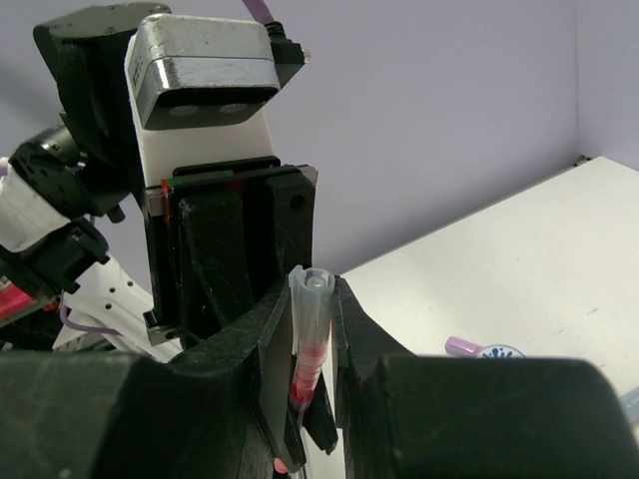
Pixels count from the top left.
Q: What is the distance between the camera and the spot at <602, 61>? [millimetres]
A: 667 mm.
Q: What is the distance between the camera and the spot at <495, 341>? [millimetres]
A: 539 mm.
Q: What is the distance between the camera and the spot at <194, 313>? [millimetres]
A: 182 mm.
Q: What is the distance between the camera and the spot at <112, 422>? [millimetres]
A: 31 mm.
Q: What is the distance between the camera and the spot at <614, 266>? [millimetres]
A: 557 mm.
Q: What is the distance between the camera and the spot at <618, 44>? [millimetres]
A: 625 mm.
